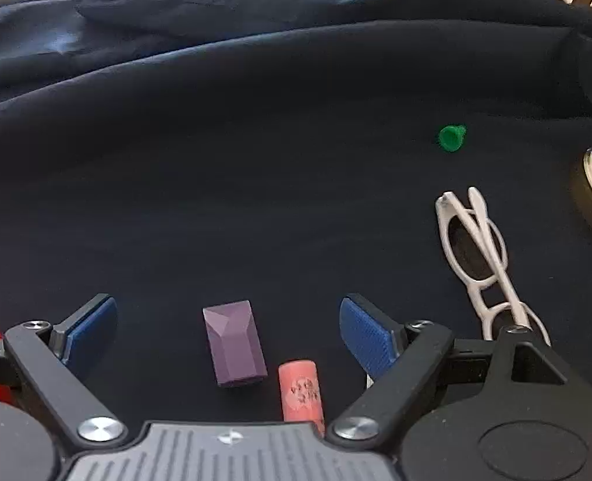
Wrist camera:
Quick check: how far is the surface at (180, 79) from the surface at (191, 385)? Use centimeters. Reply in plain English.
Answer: Between the surface at (180, 79) and the surface at (191, 385), the distance is 15.4 centimeters.
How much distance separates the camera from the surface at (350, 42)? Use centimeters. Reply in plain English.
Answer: Seen from the camera, the surface at (350, 42) lies at a depth of 23.6 centimeters.
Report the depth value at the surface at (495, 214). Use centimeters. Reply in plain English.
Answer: From the lens, the surface at (495, 214) is about 25.7 centimeters away.
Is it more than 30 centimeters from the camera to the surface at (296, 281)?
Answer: No
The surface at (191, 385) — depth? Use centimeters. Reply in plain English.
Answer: Along the camera's viewing axis, the surface at (191, 385) is 18.5 centimeters out.
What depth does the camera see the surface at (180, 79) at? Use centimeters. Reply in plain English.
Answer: Relative to the camera, the surface at (180, 79) sits at a depth of 21.4 centimeters.
